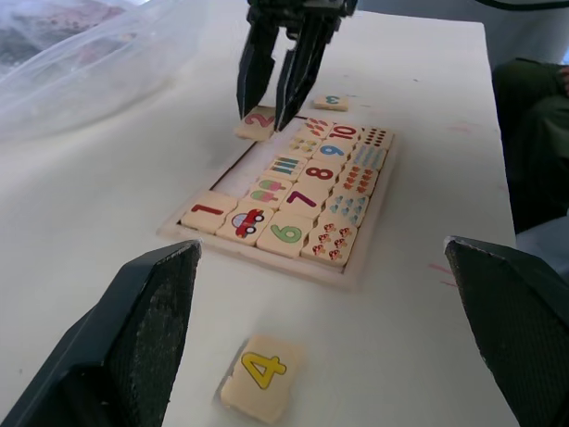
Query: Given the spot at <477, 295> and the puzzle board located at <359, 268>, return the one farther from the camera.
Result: puzzle board located at <359, 268>
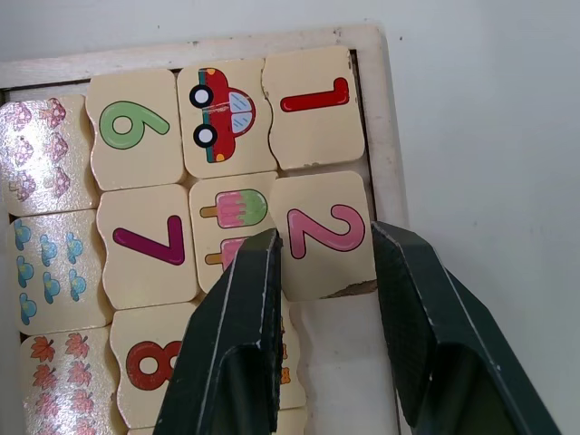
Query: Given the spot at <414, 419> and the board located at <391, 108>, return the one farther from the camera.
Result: board located at <391, 108>
